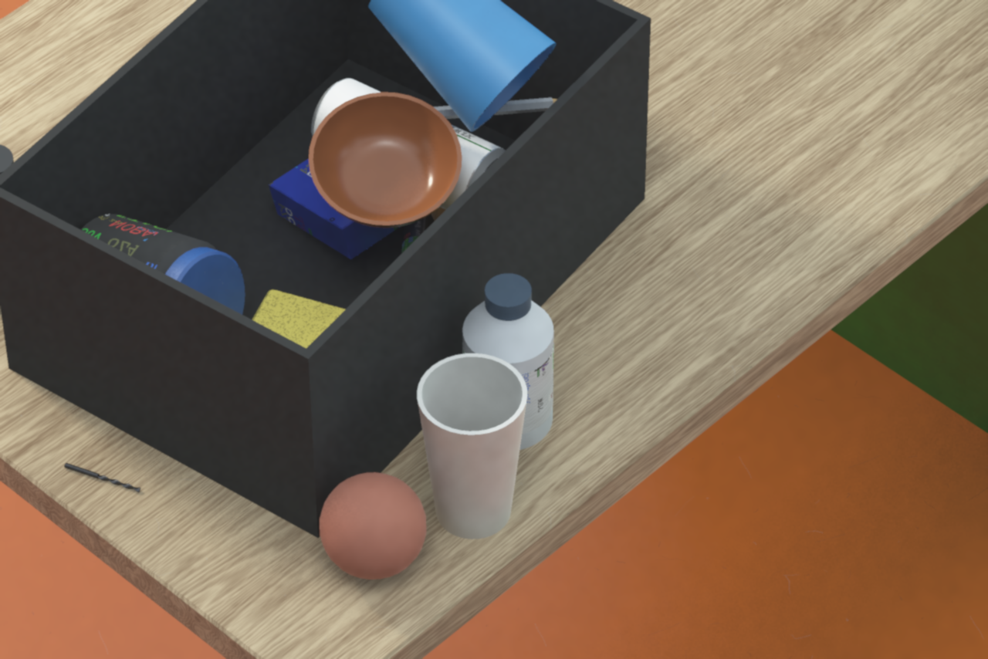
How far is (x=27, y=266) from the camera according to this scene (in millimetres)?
2584

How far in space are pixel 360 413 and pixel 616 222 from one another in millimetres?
303

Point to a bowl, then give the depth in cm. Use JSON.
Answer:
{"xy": [385, 159], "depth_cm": 265.5}

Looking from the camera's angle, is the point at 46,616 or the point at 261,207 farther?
the point at 46,616

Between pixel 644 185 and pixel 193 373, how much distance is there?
0.399 m

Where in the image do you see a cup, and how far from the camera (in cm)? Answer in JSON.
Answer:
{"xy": [472, 441], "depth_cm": 249.1}

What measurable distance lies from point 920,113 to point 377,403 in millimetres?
515

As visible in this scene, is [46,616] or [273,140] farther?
[46,616]

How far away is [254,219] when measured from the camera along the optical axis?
277.2 cm

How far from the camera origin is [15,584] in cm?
337.0

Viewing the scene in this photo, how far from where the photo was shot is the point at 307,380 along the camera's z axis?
8.098ft

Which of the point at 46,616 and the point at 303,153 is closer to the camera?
the point at 303,153

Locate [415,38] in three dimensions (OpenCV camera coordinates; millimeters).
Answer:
(-51, -191, 2622)

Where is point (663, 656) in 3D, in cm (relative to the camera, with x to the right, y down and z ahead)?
(14.1, 27.2, 331.5)

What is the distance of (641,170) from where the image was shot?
2.762 m

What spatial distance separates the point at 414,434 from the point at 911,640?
32.41 inches

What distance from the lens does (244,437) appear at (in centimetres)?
255.4

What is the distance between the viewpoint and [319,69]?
2.854m

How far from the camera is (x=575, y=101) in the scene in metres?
2.621
